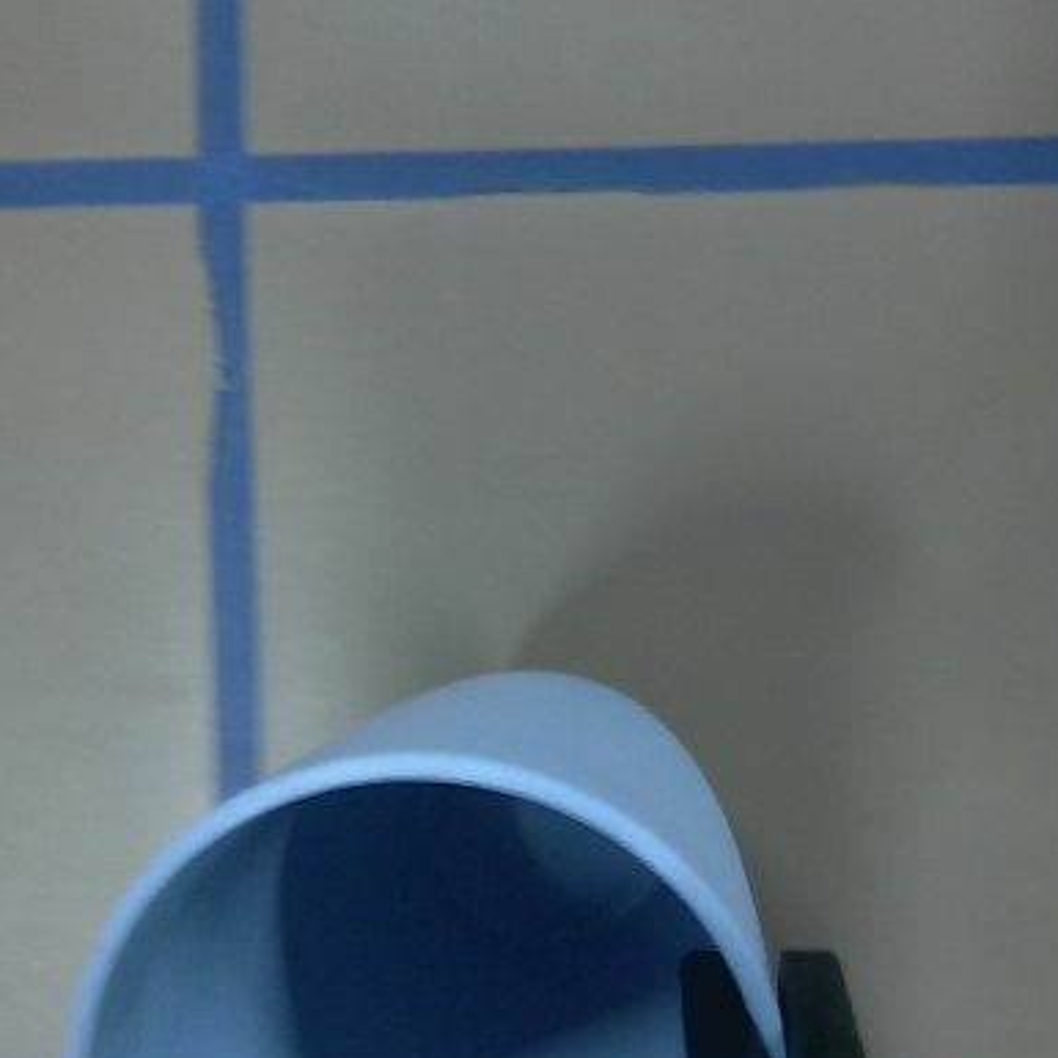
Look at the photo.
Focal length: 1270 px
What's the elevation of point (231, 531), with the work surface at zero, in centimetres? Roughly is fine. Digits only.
0
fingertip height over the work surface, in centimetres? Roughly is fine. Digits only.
11
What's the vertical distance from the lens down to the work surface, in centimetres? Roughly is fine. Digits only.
27
